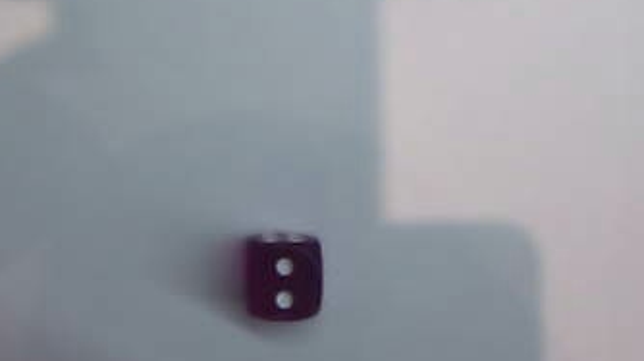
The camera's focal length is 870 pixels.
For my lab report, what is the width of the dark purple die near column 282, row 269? 11 millimetres wide.
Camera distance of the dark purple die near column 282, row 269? That's 132 millimetres.
